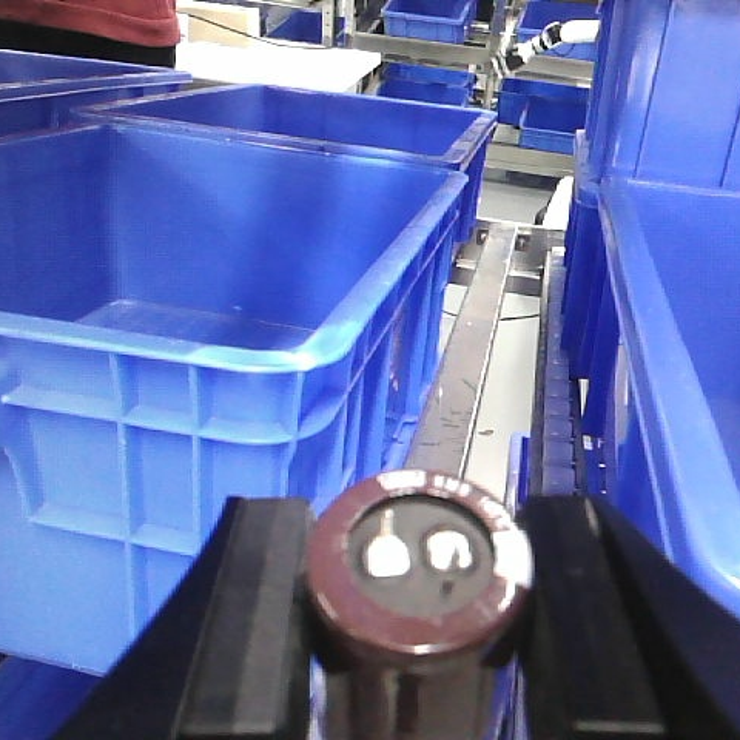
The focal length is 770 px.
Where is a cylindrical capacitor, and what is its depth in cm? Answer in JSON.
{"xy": [420, 561], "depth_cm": 9.2}
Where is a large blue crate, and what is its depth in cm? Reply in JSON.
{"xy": [125, 386], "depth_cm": 24.7}
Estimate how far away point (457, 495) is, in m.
0.10
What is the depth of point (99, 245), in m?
0.65
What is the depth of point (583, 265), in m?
0.66
